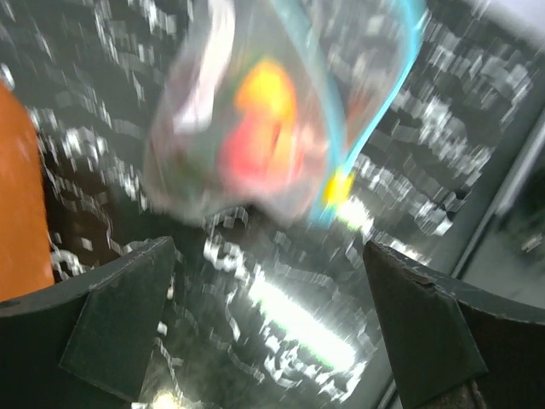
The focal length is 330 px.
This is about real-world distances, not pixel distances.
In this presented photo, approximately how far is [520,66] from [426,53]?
151 mm

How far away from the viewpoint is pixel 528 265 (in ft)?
1.255

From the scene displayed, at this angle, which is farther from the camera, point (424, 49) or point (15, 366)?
point (424, 49)

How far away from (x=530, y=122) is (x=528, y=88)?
0.057 metres

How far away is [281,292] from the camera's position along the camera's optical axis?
1.100 ft

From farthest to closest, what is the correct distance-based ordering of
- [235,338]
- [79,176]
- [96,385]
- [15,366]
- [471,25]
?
[471,25] → [79,176] → [235,338] → [96,385] → [15,366]

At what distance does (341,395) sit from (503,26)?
0.574 meters

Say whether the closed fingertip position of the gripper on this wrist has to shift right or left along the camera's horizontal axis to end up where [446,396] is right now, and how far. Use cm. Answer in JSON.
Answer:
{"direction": "right", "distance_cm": 4.6}

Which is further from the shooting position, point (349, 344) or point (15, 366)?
point (349, 344)

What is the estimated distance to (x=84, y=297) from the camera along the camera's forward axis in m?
0.082

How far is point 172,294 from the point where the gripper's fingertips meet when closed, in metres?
0.206

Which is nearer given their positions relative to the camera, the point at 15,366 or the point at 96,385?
the point at 15,366

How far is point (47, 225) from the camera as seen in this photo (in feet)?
1.057

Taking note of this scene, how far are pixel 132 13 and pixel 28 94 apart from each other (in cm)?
16.0

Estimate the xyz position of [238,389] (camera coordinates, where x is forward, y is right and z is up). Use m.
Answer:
(0.303, -0.033, -0.167)

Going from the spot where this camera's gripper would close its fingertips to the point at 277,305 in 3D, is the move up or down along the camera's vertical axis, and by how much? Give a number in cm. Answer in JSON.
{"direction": "down", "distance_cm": 7.8}

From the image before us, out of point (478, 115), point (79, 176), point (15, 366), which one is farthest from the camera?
point (478, 115)

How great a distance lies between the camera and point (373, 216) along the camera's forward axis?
1.234 feet

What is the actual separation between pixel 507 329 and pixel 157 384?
307 mm

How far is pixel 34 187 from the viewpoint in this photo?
288 mm

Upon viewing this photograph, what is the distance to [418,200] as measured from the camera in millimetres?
391

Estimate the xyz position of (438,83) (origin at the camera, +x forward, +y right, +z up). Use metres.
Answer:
(0.452, 0.226, 0.171)

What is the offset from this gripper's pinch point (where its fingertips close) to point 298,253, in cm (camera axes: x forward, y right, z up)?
(20.1, 2.8, -2.9)

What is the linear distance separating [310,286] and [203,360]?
0.124 metres

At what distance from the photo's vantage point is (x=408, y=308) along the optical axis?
4.24 inches

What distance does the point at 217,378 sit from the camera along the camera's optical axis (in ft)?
0.994

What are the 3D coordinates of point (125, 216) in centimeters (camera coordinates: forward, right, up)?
(33.6, -15.0, -0.9)
